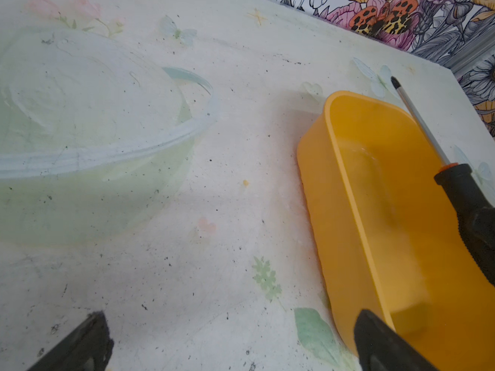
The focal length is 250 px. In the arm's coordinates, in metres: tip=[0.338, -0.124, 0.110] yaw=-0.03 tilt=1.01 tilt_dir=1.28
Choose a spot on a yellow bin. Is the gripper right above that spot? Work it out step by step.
Yellow bin: at (400, 267)
Where the gripper would land: (177, 331)
Gap right in the image: about 0.246 m
Gap up in the image: about 0.056 m
Image right, in the arm's axes = (cos(yaw), sin(yaw)) = (cos(-0.03), sin(-0.03)) = (1.000, -0.030)
Image up, in the arm's axes = (-sin(yaw), cos(yaw)) = (0.030, 1.000)
Move = gap right * image right + gap up * image up = 0.246 * (1.000, -0.030) + 0.056 * (0.030, 1.000) = (0.248, 0.049) m
Target = tip + move = (0.338, -0.124) + (0.248, 0.049) = (0.586, -0.075) m
Distance to move = sqrt(0.248^2 + 0.049^2) = 0.253 m
Lined up (within 0.02 m)? 0.253 >= 0.02, so no
